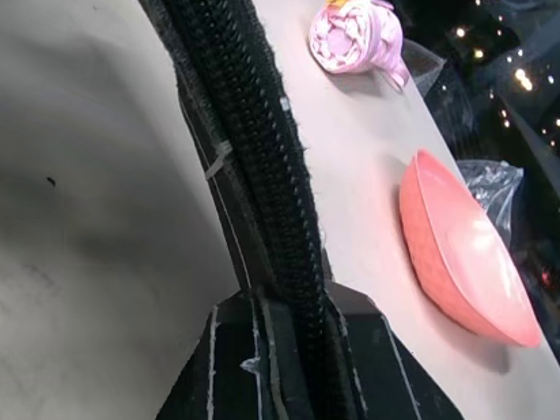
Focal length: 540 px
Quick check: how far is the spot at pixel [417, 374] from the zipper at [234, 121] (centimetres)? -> roughly 3.9 centimetres
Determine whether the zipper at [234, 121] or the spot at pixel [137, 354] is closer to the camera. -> the zipper at [234, 121]
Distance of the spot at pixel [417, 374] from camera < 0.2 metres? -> yes
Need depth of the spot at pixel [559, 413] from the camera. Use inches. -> roughly 17.8 inches
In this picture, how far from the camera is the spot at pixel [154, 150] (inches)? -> roughly 8.6 inches
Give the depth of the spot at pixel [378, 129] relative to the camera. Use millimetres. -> roughly 473 millimetres
